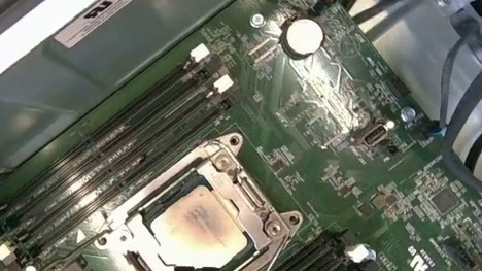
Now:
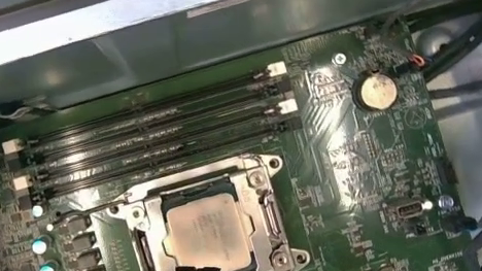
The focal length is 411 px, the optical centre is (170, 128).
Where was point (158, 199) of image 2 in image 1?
[138, 216]
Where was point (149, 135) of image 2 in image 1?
[108, 159]
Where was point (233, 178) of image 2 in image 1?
[200, 170]
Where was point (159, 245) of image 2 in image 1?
[155, 259]
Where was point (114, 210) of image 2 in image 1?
[103, 242]
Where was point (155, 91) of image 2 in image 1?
[97, 116]
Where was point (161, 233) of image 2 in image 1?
[153, 247]
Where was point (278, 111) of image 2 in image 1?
[217, 91]
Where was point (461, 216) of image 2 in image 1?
[426, 122]
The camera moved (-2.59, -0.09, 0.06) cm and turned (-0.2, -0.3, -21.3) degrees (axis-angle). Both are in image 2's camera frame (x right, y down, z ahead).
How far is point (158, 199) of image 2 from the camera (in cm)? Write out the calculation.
Match in image 1: (138, 216)
Lens distortion: small
Without the rotation = (138, 216) rotated by (0.2, 0.3, 21.3) degrees = (111, 197)
Shift in x = 111 - 158 = -47 px
Pixels from centre = 111 - 170 = -59 px
Depth = (focal length * move right - pixels from centre * move ahead) / shift = (411 * (-2.59) - (-59) * 0.06) / (-47) = (-1064.49 - (-3.54)) / (-47) = -1060.95 / (-47) = 22.6 cm
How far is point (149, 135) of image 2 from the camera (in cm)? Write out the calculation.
Match in image 1: (108, 159)
Lens distortion: small
Without the rotation = (108, 159) rotated by (0.2, 0.3, 21.3) degrees = (103, 133)
Shift in x = 103 - 149 = -46 px
Pixels from centre = 103 - 170 = -67 px
Depth = (focal length * move right - pixels from centre * move ahead) / shift = (411 * (-2.59) - (-67) * 0.06) / (-46) = (-1064.49 - (-4.02)) / (-46) = -1060.47 / (-46) = 23.1 cm
